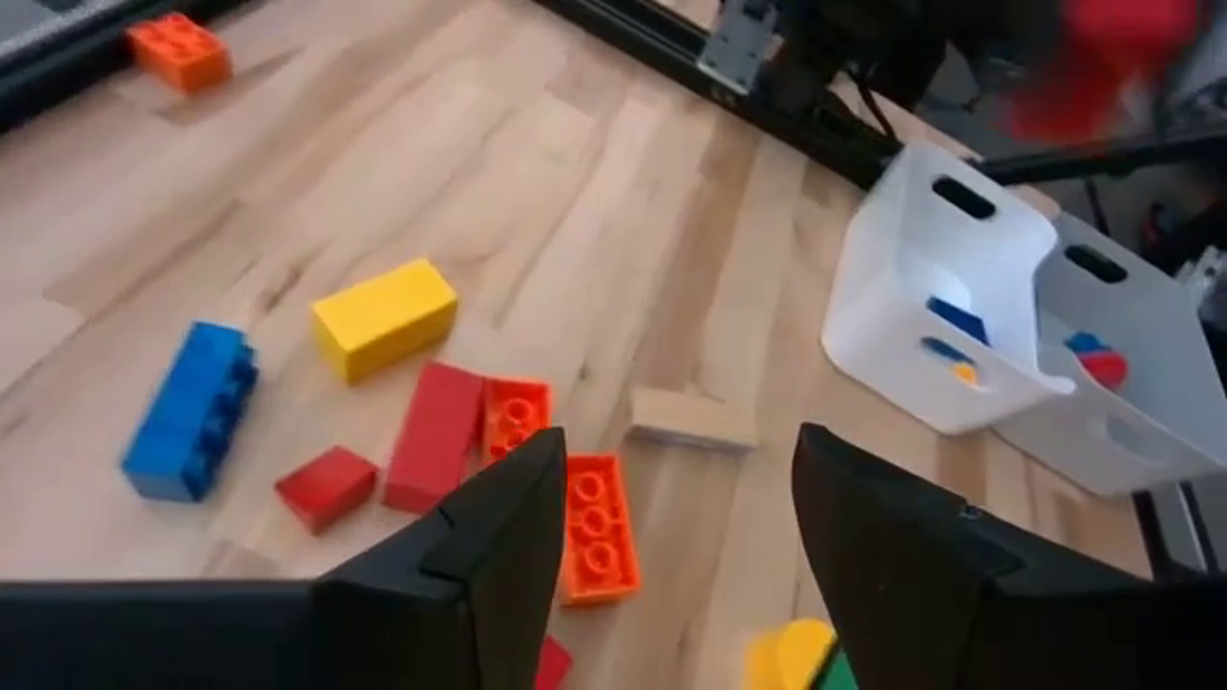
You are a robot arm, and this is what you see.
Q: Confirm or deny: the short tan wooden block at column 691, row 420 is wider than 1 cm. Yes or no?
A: yes
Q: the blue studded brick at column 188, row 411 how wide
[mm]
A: 32 mm
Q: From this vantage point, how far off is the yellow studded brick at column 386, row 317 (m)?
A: 0.286 m
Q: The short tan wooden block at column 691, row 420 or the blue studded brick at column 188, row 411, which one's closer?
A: the blue studded brick
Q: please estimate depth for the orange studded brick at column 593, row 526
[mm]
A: 285 mm
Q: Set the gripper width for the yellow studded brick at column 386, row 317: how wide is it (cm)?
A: 4.2 cm
